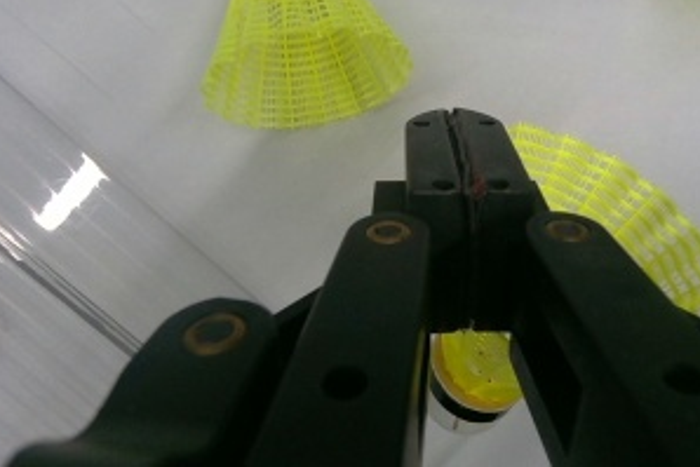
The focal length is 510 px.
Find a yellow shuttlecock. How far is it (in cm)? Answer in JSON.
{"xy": [311, 64], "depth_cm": 18.8}
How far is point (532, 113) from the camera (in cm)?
19.5
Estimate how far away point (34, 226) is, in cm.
18.7
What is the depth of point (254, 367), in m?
0.057
